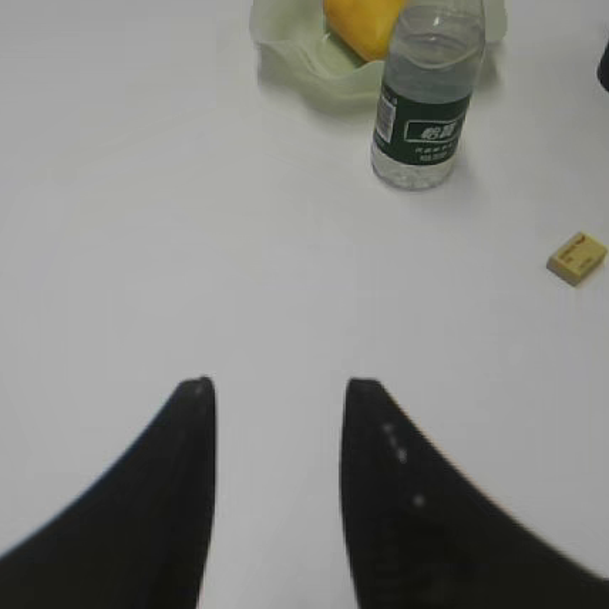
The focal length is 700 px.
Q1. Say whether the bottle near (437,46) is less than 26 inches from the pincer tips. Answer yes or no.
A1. yes

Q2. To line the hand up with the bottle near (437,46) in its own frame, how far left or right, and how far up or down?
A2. 9.8 centimeters to the right / 3.6 centimeters up

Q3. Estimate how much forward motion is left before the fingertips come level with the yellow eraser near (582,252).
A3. 30.9 centimeters

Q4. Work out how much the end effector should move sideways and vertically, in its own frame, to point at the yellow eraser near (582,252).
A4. 19.5 centimeters to the right / 8.7 centimeters down

